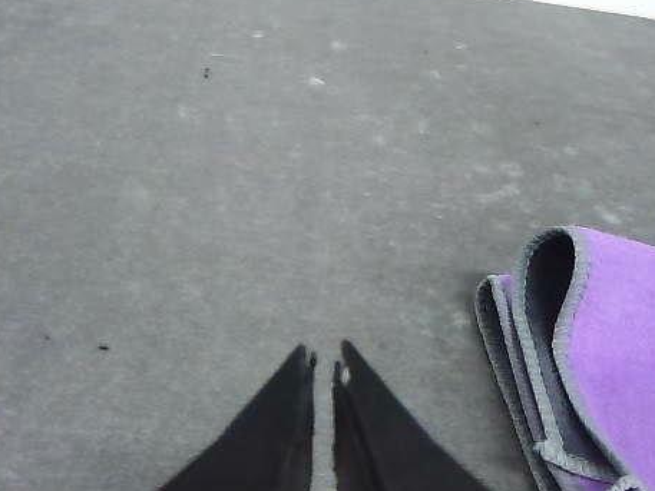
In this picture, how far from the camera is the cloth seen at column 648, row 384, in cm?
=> 26.3cm.
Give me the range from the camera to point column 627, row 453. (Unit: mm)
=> About 231mm.
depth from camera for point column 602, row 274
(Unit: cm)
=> It's 26.6cm away.
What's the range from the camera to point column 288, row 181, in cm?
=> Close to 36.5cm.
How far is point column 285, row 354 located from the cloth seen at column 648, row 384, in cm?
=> It's about 14.4cm.
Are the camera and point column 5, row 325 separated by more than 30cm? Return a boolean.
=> false
